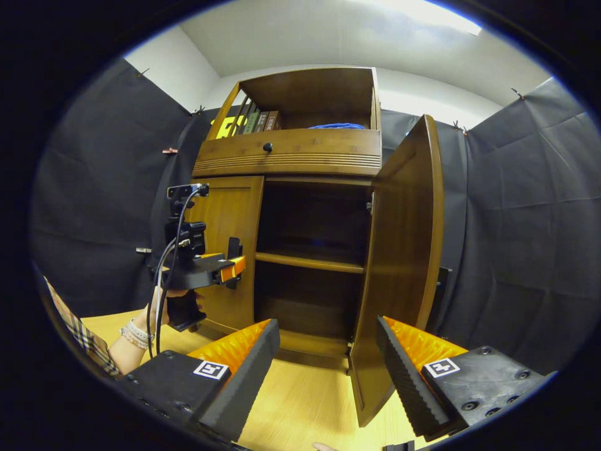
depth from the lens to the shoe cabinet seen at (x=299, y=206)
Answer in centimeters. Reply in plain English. From the viewpoint of this photo, the shoe cabinet seen at (x=299, y=206) is 79.5 centimeters away.
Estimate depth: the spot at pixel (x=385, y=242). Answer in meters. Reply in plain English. Measured from the camera, the spot at pixel (x=385, y=242) is 0.274 meters away.
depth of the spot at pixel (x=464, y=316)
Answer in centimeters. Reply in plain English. The spot at pixel (x=464, y=316) lies at roughly 67.7 centimeters from the camera.
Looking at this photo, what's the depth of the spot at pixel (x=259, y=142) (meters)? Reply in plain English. The range from the camera to the spot at pixel (x=259, y=142) is 0.506 meters.
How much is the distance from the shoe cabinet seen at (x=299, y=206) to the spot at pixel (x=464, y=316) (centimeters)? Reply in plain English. A straight line from the shoe cabinet seen at (x=299, y=206) to the spot at pixel (x=464, y=316) would be 105.5 centimeters long.
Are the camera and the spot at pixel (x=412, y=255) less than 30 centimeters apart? Yes
